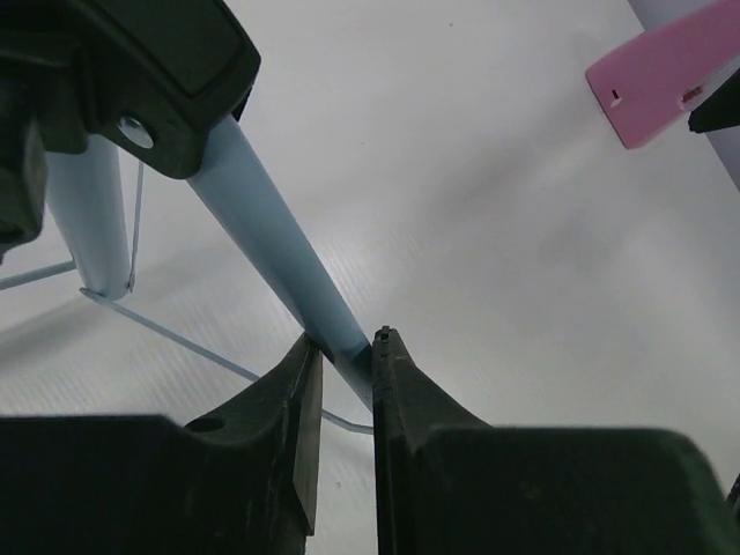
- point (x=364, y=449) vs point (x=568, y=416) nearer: point (x=364, y=449)
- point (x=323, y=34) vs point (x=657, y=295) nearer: point (x=323, y=34)
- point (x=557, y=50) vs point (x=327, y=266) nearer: point (x=327, y=266)
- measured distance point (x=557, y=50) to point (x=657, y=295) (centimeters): 29
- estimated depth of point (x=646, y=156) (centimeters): 53
